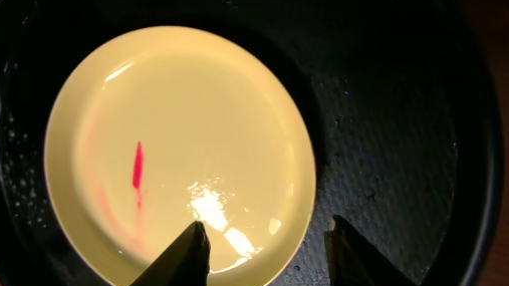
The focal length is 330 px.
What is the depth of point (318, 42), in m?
0.196
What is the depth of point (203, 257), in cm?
9.1
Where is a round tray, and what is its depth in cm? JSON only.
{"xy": [340, 13], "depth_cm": 19.1}
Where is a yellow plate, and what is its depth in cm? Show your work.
Pixel: (178, 144)
Endpoints: (46, 137), (315, 189)
Size in the image = √((315 - 46)² + (189 - 137)²) = 274 px
Physical size ≈ 18.5 cm
Distance from the camera = focal length × physical size / size in the image = 330 × 18.5 / 274 = 22.3 cm
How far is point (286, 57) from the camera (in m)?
0.201
